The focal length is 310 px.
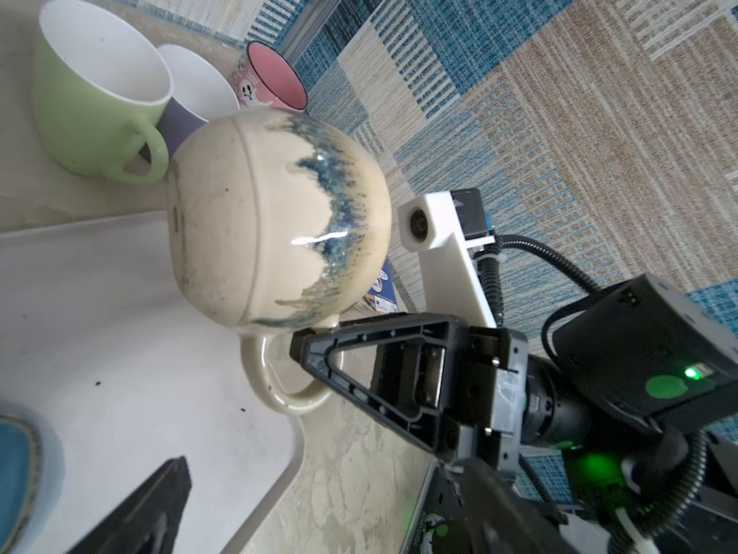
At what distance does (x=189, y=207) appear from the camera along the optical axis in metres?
0.10

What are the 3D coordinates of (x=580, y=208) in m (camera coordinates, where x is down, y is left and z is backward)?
(-0.094, -0.304, -0.497)

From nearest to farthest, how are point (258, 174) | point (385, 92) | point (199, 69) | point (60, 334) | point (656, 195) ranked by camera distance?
point (258, 174), point (60, 334), point (199, 69), point (656, 195), point (385, 92)

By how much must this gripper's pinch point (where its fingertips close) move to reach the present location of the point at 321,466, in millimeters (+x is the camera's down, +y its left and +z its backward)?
(132, 38, -221)

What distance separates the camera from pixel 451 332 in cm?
16.7

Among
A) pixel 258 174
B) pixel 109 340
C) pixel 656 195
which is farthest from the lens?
pixel 656 195

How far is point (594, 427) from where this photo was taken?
20.5cm

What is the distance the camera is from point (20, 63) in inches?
8.14

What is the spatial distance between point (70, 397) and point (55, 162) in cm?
16.6

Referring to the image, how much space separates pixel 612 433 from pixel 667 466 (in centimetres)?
2.3

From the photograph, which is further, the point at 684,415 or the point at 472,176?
the point at 472,176

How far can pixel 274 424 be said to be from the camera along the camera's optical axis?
28.8cm

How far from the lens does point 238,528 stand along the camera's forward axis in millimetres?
234

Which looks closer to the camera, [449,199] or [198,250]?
[198,250]

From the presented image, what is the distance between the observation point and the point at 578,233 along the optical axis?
0.51 m

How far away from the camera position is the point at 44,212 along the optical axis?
7.53 inches

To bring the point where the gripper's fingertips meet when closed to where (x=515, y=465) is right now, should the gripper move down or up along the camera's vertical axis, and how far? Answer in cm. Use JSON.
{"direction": "down", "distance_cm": 3.3}

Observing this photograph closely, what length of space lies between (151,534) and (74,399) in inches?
6.83

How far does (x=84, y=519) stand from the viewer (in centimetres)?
16.5

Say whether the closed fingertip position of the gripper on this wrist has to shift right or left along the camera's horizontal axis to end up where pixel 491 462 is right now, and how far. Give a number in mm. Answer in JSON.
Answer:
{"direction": "right", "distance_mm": 68}

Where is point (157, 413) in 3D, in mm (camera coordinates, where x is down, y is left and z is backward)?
(94, 156, -211)

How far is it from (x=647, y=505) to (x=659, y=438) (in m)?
0.03

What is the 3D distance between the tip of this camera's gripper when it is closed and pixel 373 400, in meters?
0.06

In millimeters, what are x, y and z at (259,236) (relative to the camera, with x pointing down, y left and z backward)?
(-13, 38, -103)

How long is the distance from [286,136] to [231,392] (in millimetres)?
228

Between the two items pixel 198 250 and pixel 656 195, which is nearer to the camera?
pixel 198 250

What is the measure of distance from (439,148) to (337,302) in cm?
49.4
